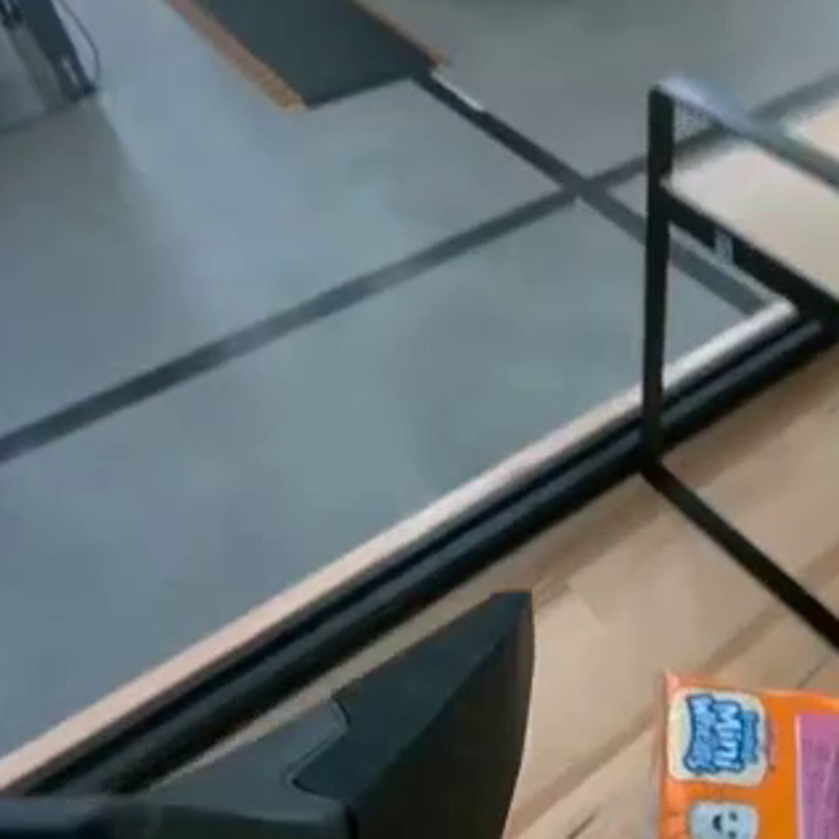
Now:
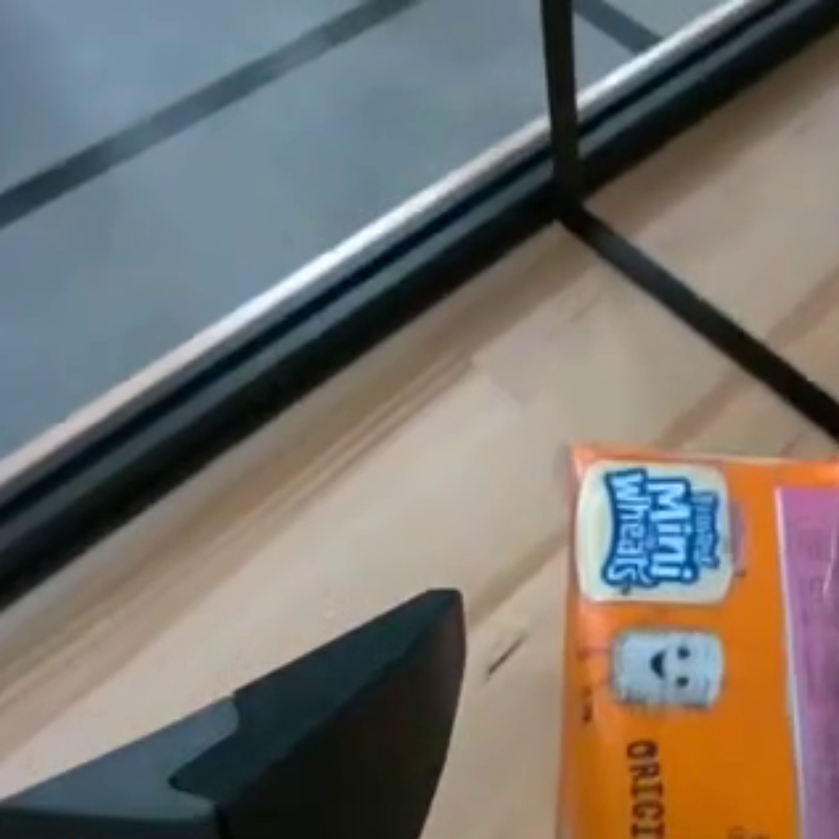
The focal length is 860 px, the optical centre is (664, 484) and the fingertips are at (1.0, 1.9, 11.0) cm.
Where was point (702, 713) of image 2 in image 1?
out of view
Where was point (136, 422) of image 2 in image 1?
[321, 615]
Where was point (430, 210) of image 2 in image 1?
[547, 462]
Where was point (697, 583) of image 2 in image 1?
[743, 772]
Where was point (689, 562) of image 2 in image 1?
[738, 758]
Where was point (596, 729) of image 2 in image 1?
out of view
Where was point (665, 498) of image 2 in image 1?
[724, 715]
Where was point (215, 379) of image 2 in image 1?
[383, 583]
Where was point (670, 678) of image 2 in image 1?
[725, 832]
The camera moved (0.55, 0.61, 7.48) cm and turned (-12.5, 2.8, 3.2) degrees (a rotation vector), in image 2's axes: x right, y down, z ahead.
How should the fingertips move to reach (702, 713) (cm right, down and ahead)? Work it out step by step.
Same point in image 1: out of view, so can't triangulate
Depth ≈ 10.2 cm
Right of the camera = (x − centre x) × depth / focal length = (702 − 664) × 10.2 / 860 = 0.5 cm
Down from the camera = (y − centre y) × depth / focal length = (713 − 484) × 10.2 / 860 = 2.7 cm
From the fingertips = (right, down, depth) − fingertips = (0.5, 2.7, 10.2) − (1.0, 1.9, 11.0) = (-0.5, 0.8, -0.8) cm
Would closing now pinch that exact spot? yes
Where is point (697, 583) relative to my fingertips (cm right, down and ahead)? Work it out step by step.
Same point in image 1: (743, 772)
Lens distortion: small
With the camera's turn undone = (743, 772) rotated by (12.5, -2.8, -3.2) degrees = (708, 571)
Shift in y = 571 − 583 = -12 px
Pixels from centre = 571 − 484 = 87 px
Depth = (focal length × move down − pixels from centre × move ahead) / shift = (860 × 0.61 − 87 × 7.48) / (-12) = (524.6 − 650.76) / (-12) = -126.16 / (-12) = 10.5 cm
Right of the camera = (x − centre x) × depth / focal length = (697 − 664) × 10.5 / 860 = 0.4 cm
Down from the camera = (y − centre y) × depth / focal length = (583 − 484) × 10.5 / 860 = 1.2 cm
From the fingertips = (right, down, depth) − fingertips = (0.4, 1.2, 10.5) − (1.0, 1.9, 11.0) = (-0.6, -0.7, -0.5) cm
Would closing now pinch that exact spot? yes
